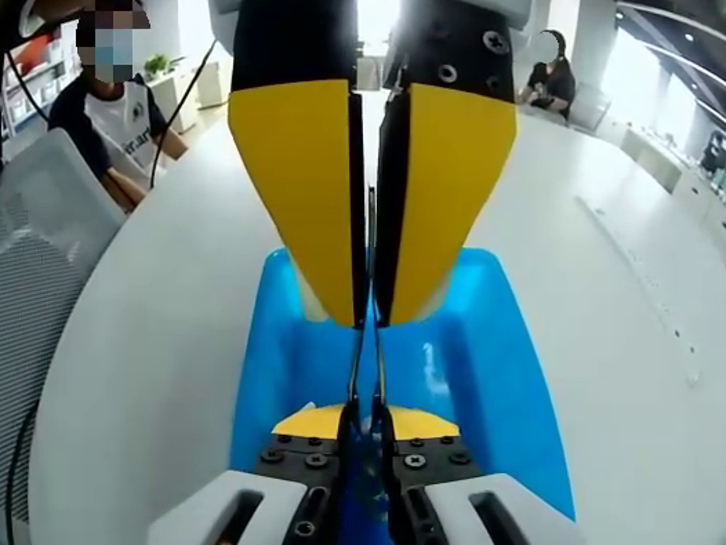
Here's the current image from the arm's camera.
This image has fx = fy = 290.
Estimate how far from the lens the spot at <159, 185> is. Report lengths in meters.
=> Roughly 0.299 m from the viewpoint.
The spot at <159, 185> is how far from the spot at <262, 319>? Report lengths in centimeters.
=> About 31.5 cm.
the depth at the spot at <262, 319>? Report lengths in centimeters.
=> The spot at <262, 319> sits about 11.8 cm away.
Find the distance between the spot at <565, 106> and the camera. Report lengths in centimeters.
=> About 138.8 cm.
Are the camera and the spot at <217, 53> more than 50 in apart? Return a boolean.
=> True
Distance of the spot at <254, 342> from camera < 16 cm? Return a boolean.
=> True
